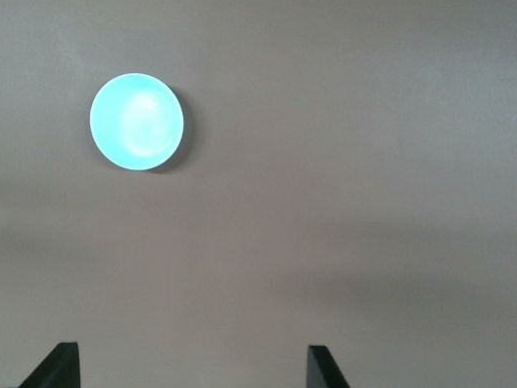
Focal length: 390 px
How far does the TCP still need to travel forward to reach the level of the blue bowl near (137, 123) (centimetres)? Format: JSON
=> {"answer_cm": 38.3}
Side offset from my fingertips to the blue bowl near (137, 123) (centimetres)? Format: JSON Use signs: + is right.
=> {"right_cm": -10.2}
